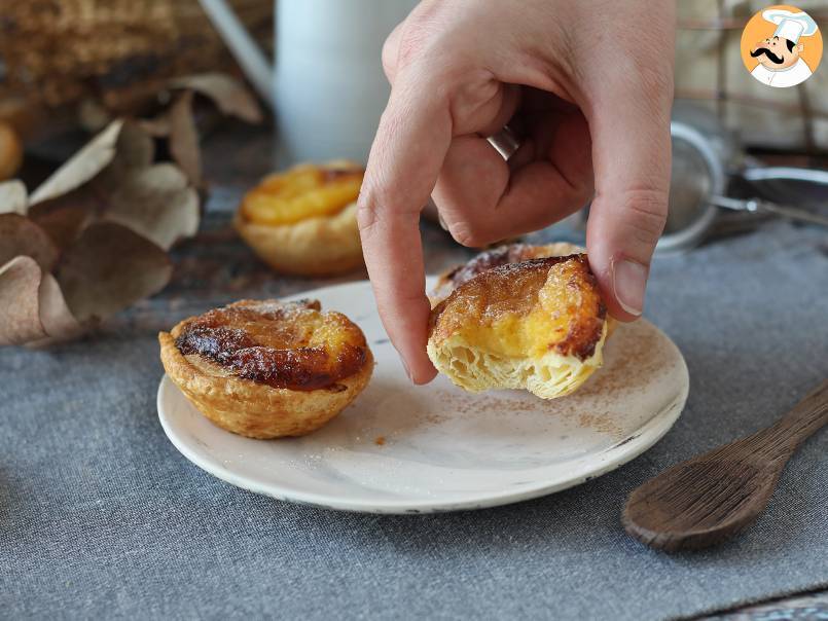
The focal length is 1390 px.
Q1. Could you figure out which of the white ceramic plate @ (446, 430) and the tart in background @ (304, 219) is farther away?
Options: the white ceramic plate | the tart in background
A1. the tart in background

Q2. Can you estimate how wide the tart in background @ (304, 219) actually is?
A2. 2 in

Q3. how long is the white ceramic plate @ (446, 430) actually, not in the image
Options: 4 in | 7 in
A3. 7 in

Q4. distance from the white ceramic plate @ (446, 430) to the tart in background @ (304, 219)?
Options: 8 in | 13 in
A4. 8 in

